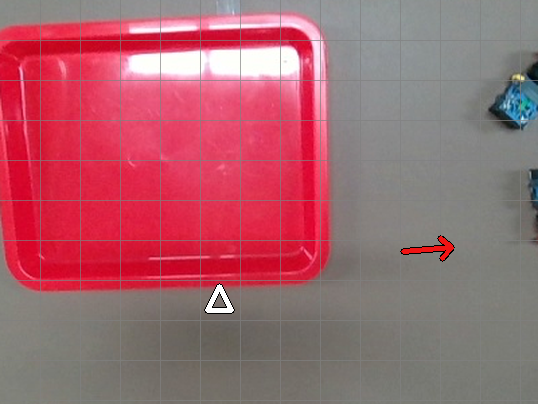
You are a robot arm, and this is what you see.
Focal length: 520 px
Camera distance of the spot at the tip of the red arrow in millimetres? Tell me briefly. That's 557 mm.
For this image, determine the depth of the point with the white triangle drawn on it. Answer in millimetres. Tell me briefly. 560 mm or so.
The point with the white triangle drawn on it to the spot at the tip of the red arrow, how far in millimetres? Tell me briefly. It comes to 252 mm.
